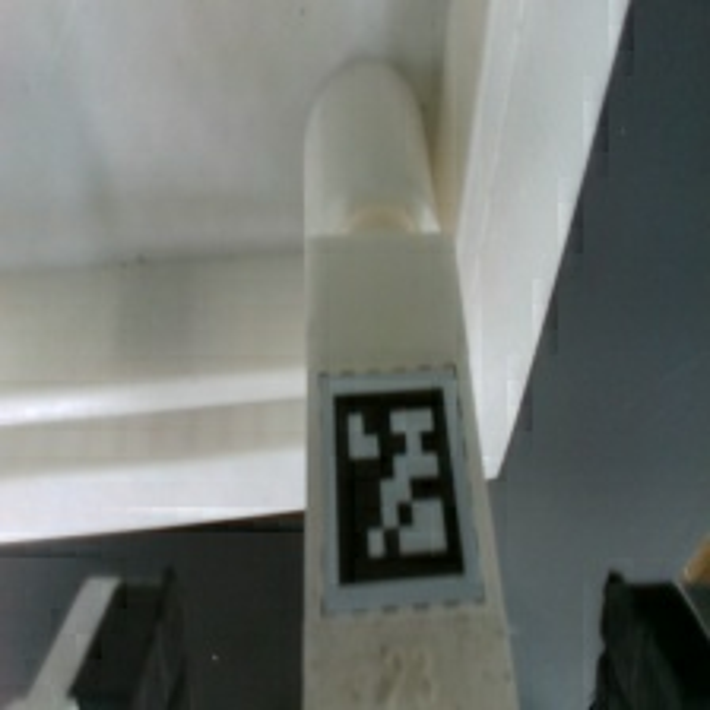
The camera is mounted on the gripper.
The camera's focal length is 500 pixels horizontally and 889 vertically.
Input: Where along the depth axis is the spot at pixel (448, 461), counting from the camera? Roughly is fine.
Output: 9 centimetres
Input: camera distance: the spot at pixel (372, 435) less than the spot at pixel (648, 112)?
Output: Yep
Input: what is distance between the spot at pixel (645, 144) and the spot at pixel (175, 340)
Roughly is fine.
Output: 14 centimetres
Input: What's the distance to the spot at pixel (645, 144) from the camera position? Roughly is fine.
Output: 15 centimetres
